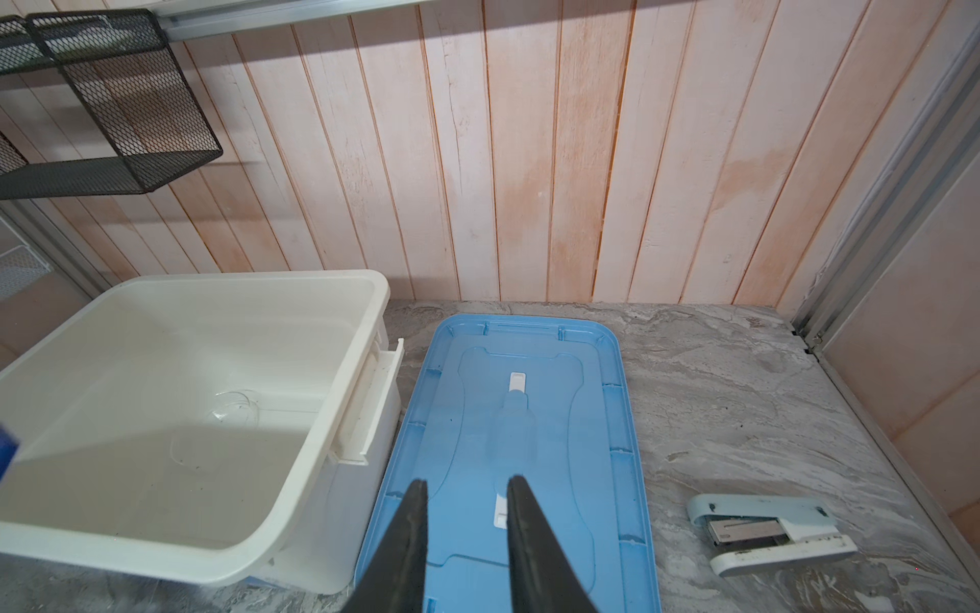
Q: In a frame centered on the stapler at (770, 531) with image x pointing right, is the x coordinate of the blue lid at (481, 432) positive or negative?
A: negative
Q: Suppose the robot spins its wrist half a turn around the camera's viewing axis. Would the blue lid at (481, 432) then appear left or right of the stapler at (770, 531)?
A: right
Q: Which of the blue lid at (481, 432) or the stapler at (770, 531) would a wiper moving upward from the image's bottom border reach sooner?
A: the stapler
